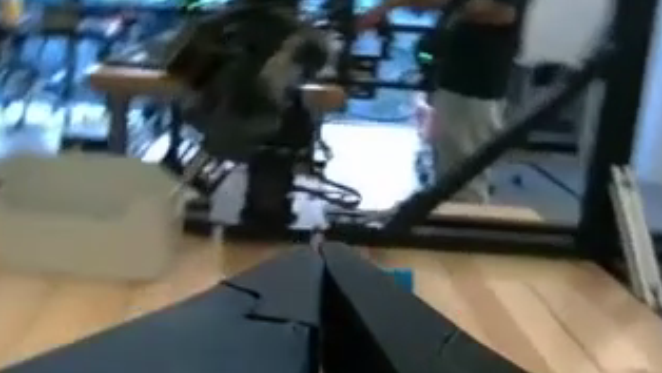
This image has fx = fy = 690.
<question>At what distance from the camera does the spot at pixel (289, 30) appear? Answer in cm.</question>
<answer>Looks like 56.2 centimetres.</answer>
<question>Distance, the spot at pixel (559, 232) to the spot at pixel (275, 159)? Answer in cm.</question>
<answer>About 34.1 centimetres, straight-line.</answer>
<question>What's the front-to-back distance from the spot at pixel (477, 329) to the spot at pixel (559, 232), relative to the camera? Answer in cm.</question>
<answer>Around 22.2 centimetres, I think.</answer>
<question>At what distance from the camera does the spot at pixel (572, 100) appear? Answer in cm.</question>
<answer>76.3 centimetres.</answer>
